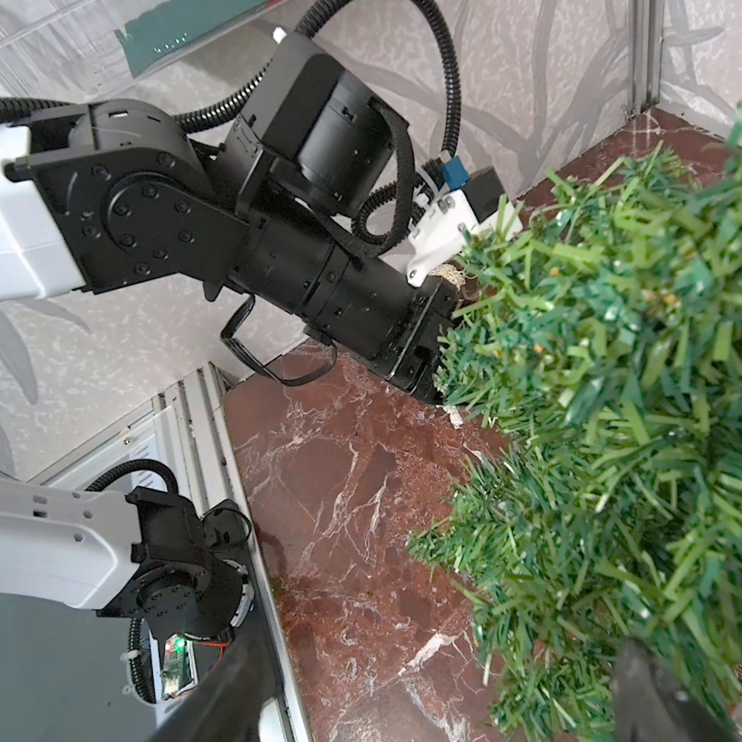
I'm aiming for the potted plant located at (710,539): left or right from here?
The answer is right.
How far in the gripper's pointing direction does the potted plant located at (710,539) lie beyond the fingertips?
3.1 cm.
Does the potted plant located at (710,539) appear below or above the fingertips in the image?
In the image, the potted plant located at (710,539) is above the fingertips.
